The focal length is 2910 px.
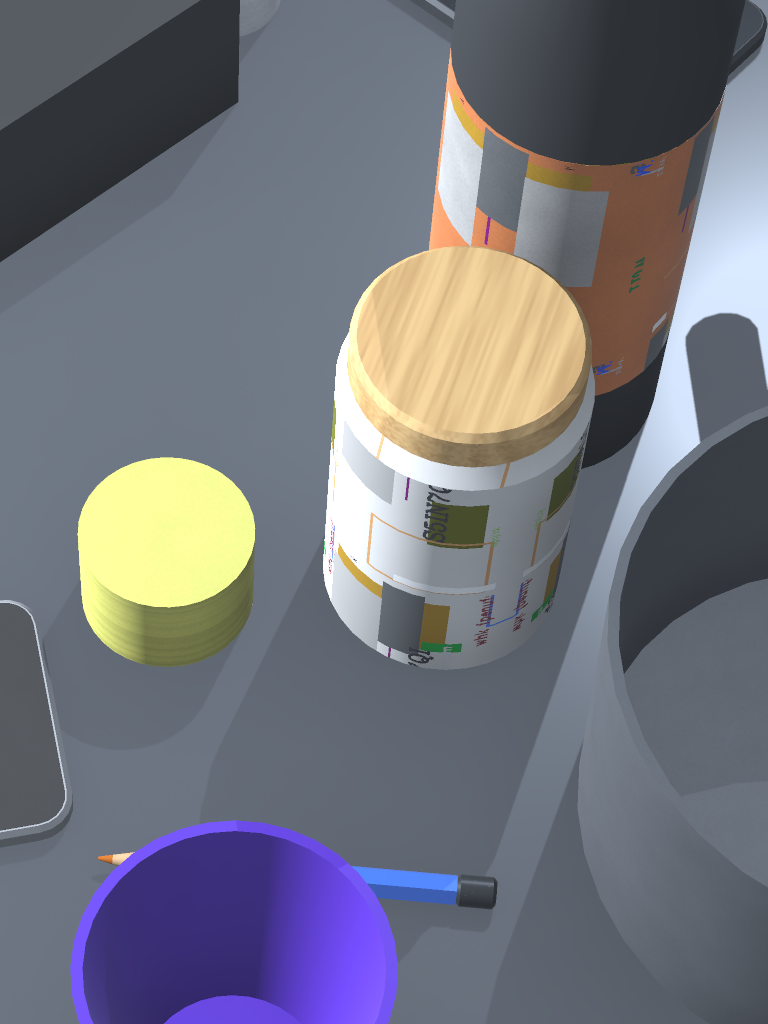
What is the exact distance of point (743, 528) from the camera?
2.787 feet

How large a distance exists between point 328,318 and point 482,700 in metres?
0.145

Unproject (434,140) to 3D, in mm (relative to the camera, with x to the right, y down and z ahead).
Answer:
(17, -124, 972)

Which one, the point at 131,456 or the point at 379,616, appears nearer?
the point at 379,616

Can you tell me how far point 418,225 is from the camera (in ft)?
3.123

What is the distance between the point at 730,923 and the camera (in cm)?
75.2

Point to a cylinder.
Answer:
(167, 561)

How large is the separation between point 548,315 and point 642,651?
130 millimetres

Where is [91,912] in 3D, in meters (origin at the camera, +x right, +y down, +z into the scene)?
(-0.073, 0.100, 0.727)

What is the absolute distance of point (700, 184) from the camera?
81.7 centimetres

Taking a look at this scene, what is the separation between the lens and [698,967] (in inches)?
30.91

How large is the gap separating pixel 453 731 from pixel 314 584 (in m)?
0.064

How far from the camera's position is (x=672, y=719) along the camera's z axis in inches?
33.58

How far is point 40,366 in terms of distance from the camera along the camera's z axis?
914 millimetres

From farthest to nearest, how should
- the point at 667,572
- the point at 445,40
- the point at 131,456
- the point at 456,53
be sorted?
the point at 445,40 → the point at 131,456 → the point at 667,572 → the point at 456,53

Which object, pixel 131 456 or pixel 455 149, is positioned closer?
pixel 455 149

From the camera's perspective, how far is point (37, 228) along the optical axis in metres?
0.937

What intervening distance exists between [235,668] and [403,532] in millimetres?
88
